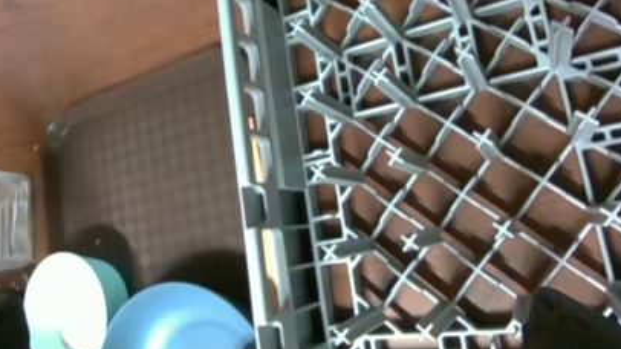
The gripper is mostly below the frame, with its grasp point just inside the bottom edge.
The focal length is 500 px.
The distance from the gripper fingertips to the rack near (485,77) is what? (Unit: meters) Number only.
0.321

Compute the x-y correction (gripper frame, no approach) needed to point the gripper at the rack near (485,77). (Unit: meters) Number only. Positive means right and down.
[0.149, 0.031]

